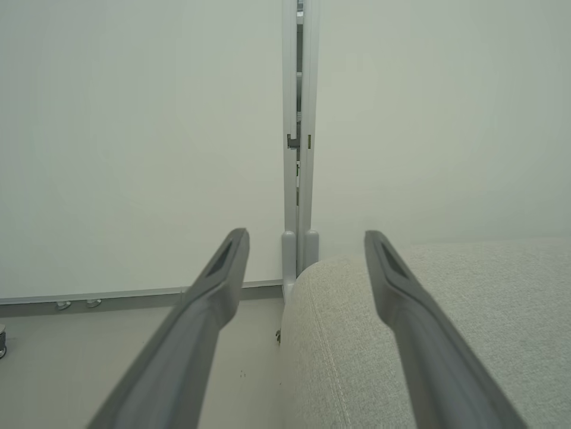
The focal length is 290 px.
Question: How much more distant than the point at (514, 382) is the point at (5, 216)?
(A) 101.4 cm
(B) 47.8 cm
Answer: B

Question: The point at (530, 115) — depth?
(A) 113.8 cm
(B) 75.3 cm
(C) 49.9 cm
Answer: B

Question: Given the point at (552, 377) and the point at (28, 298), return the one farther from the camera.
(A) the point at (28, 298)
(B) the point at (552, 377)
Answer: A

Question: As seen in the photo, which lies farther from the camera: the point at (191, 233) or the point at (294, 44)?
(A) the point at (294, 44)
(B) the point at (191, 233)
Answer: B

